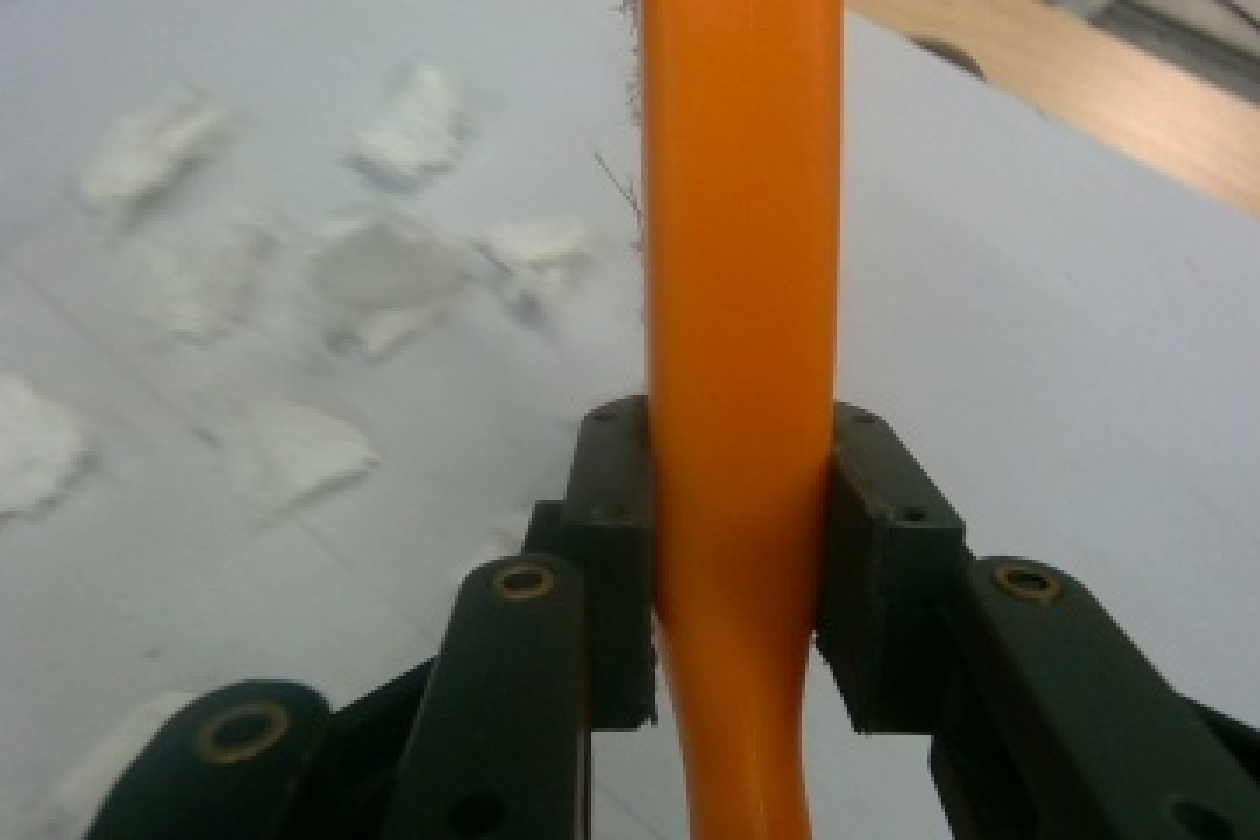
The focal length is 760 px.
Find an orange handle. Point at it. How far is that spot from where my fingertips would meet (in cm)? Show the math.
Where the fingertips would meet: at (720, 463), depth ≈ 11.2 cm
Orange handle: at (740, 57), depth ≈ 8.0 cm
Ahead = object depth − fingertip depth = 8.0 − 11.2 = -3.2 cm
Right of the fingertips ≈ 0.0 cm
Down from the fingertips ≈ -4.5 cm
Straight-line distance = √(ahead² + right² + down²) = √((-3.2)² + 0.0² + (-4.5)²) = 5.5 cm
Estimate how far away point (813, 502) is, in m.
0.09
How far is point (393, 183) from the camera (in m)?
0.27
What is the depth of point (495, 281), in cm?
25.2
